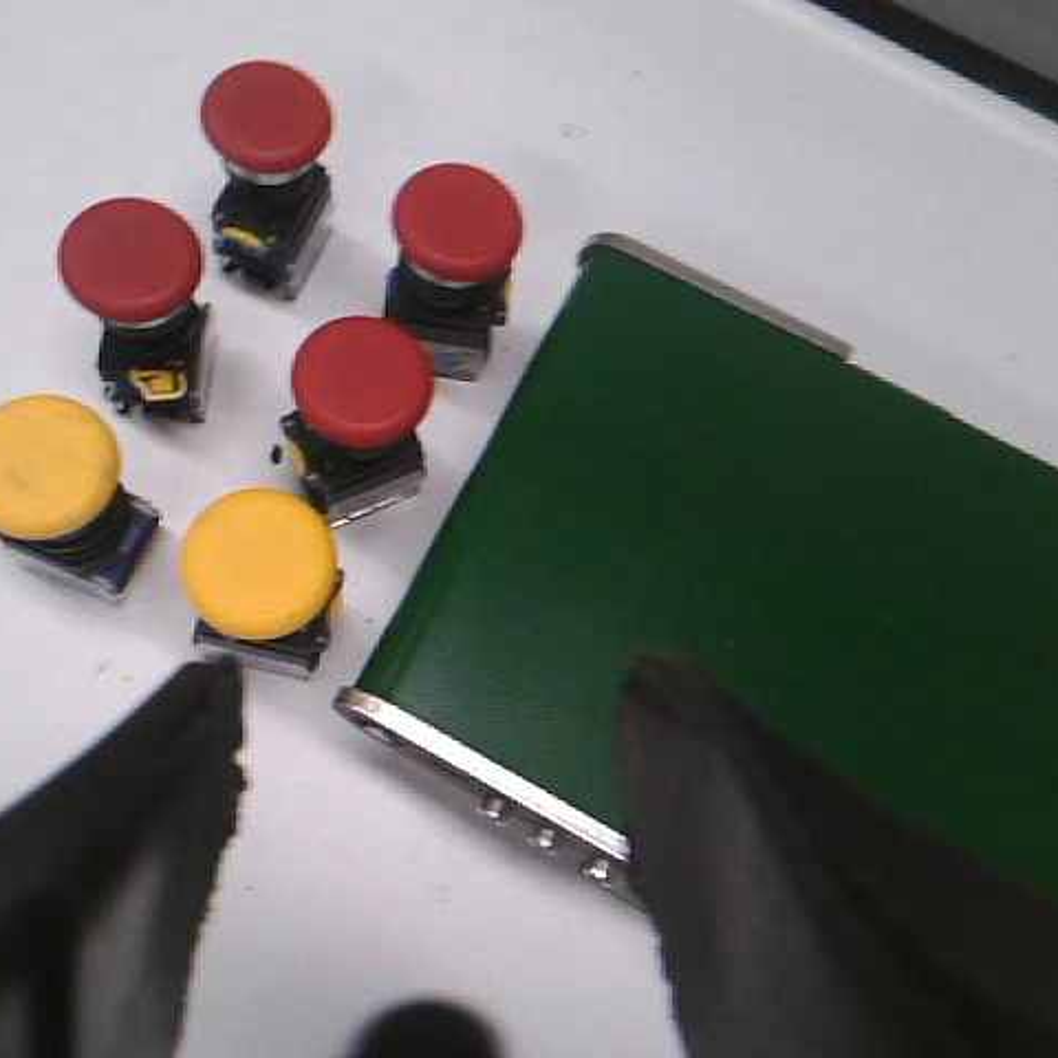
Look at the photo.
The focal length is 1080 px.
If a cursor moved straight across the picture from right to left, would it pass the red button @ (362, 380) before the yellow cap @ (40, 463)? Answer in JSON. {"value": "yes"}
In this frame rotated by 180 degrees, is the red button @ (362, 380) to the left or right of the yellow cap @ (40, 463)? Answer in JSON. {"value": "left"}
